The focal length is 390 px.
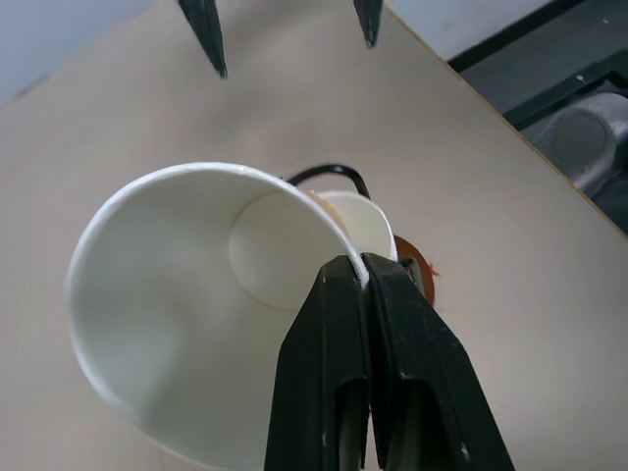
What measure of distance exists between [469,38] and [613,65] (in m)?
0.35

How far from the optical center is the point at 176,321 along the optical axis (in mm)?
119

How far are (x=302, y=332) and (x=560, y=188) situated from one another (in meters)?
0.31

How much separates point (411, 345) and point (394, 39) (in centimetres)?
40.8

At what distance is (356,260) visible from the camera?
8.2 centimetres

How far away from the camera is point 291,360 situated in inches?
2.47

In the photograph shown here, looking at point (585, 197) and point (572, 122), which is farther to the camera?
point (572, 122)

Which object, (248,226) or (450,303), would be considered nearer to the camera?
(248,226)

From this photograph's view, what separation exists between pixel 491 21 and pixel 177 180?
118.9 cm

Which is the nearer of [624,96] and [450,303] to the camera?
[450,303]

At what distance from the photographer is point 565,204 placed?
0.969ft

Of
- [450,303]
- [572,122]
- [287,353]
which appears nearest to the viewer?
[287,353]

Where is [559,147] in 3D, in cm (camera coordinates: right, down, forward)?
(28.7, -10.4, 44.6)

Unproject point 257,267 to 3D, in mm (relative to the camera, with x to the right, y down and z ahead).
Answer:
(-22, 12, 156)

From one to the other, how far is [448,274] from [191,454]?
24.9 cm

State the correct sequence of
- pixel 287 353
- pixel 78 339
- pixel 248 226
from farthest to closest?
pixel 248 226 → pixel 78 339 → pixel 287 353

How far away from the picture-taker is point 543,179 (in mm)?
307

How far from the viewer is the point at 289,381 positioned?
6.0 centimetres

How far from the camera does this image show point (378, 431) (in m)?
0.07

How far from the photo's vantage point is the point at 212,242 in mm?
142

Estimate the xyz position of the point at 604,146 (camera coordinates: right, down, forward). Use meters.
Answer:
(0.315, -0.097, 0.413)

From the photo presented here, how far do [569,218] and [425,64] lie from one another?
0.20m

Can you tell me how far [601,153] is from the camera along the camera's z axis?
0.42 meters
